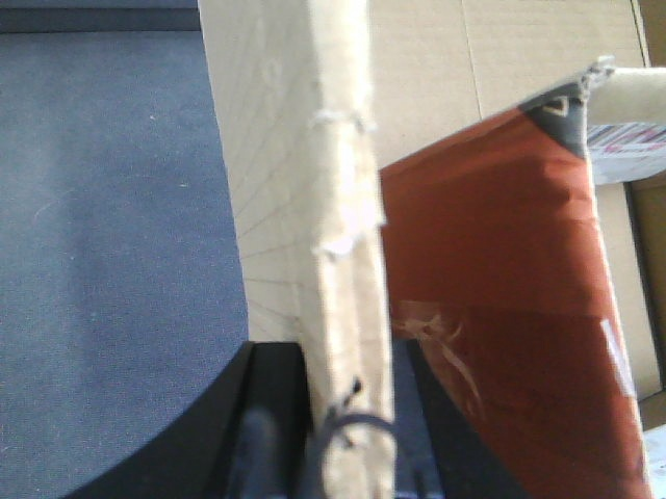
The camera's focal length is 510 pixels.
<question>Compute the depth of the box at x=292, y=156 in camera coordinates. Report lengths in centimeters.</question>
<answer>Maybe 8.9 centimeters.</answer>
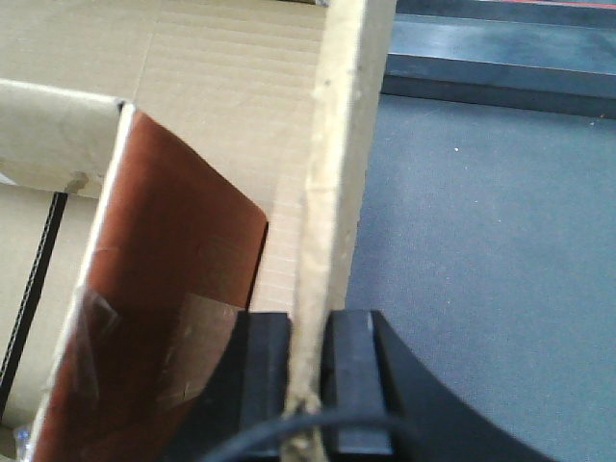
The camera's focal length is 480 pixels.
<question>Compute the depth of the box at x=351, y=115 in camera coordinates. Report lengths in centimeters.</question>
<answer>Maybe 10.3 centimeters.</answer>
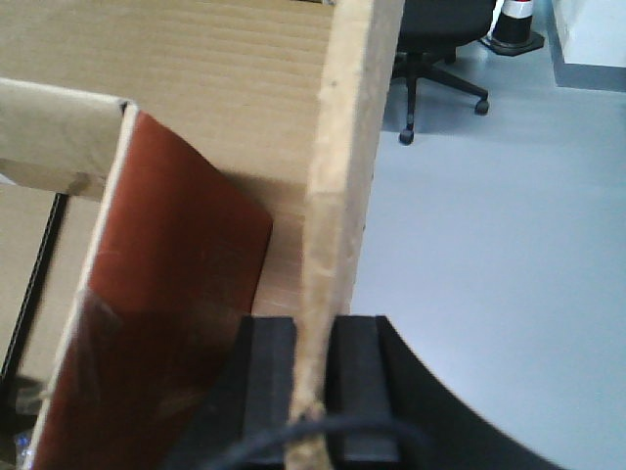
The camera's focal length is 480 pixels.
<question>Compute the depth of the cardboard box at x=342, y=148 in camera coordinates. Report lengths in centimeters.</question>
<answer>Maybe 10.2 centimeters.</answer>
